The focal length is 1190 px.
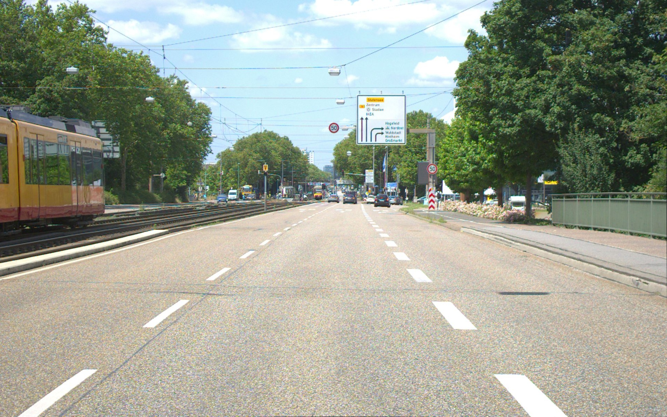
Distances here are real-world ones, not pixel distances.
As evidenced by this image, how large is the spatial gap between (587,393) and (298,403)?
2.20m

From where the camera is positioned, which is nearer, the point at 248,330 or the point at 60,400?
the point at 60,400

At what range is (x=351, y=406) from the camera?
8287 millimetres

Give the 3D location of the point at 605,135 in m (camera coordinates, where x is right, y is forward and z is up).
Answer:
(9.90, 42.92, 2.46)

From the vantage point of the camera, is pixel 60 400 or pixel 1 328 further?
pixel 1 328

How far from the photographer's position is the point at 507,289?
17633mm

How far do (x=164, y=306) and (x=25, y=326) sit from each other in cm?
255

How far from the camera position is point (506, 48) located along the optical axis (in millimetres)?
50317

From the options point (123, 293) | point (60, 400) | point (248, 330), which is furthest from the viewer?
point (123, 293)

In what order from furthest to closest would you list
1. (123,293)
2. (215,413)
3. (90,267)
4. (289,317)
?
(90,267) > (123,293) > (289,317) > (215,413)

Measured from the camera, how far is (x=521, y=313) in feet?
47.6

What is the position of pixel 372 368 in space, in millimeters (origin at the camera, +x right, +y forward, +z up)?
(346, 10048, -1379)

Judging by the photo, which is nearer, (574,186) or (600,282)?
(600,282)

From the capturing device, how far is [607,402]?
28.2 feet

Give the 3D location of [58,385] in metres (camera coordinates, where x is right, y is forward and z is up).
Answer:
(-2.09, 9.11, -1.38)

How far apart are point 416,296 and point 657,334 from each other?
4643mm

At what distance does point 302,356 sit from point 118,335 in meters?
2.31

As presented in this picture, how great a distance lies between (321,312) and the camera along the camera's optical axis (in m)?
14.4

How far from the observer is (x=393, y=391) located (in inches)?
352

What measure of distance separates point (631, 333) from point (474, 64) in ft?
133

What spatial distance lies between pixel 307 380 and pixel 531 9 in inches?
1487

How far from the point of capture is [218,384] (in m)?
9.29

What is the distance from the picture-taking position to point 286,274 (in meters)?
20.3
